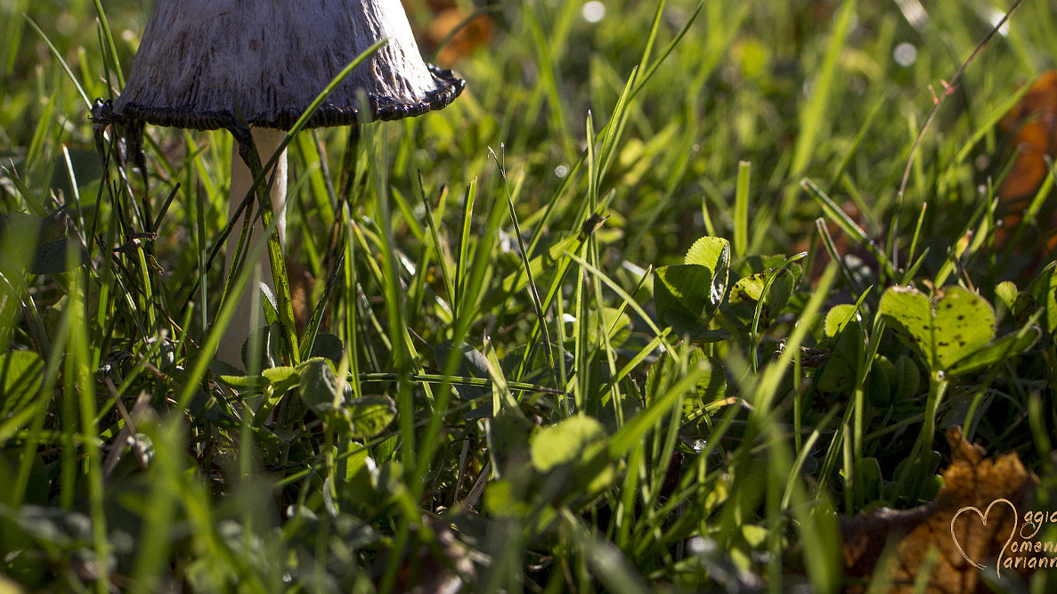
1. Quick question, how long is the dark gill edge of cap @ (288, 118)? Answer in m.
It's 0.06m long.
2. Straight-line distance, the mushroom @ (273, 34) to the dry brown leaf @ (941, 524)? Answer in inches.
That's roughly 5in.
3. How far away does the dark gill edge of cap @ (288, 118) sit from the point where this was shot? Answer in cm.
About 23cm.
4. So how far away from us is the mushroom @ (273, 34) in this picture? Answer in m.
Estimated at 0.23m.
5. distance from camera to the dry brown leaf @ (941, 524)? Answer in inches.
About 8in.
